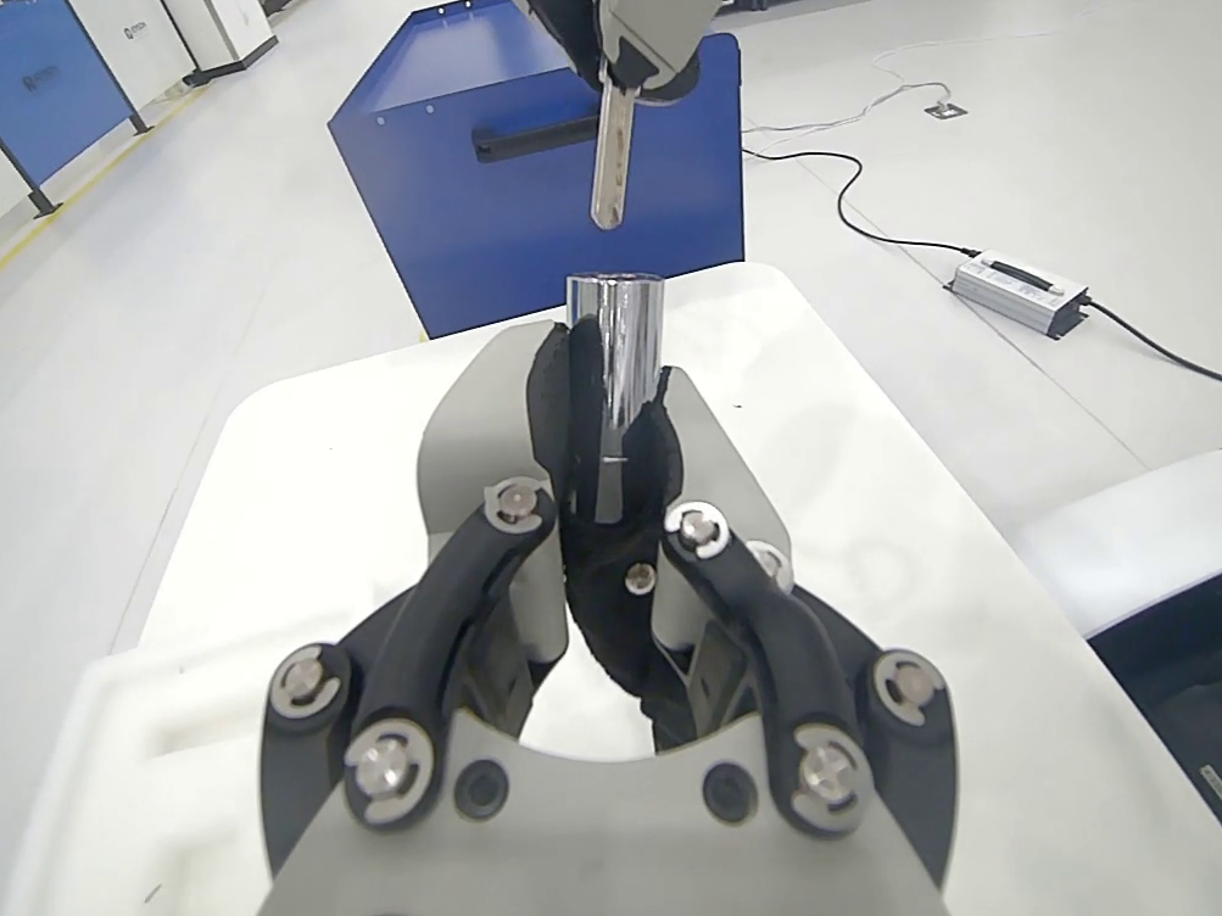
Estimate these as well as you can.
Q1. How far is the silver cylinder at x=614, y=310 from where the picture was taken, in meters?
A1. 0.116 meters

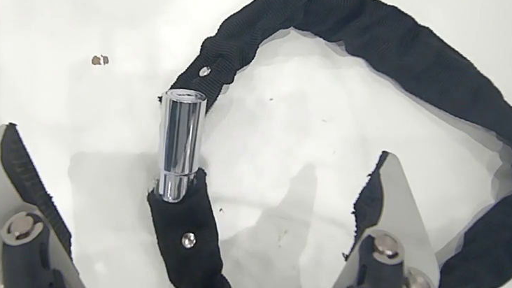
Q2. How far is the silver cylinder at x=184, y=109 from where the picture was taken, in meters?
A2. 0.140 meters

